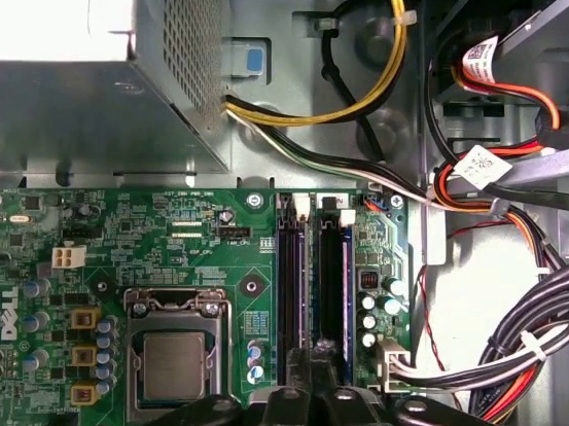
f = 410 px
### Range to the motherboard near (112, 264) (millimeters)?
207 millimeters

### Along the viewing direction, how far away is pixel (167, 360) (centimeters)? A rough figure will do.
20 centimeters

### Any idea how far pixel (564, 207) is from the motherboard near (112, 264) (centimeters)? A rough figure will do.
20 centimeters

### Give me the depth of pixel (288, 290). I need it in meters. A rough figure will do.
0.20 meters

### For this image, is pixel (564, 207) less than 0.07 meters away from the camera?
No

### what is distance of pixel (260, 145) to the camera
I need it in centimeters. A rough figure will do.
22 centimeters

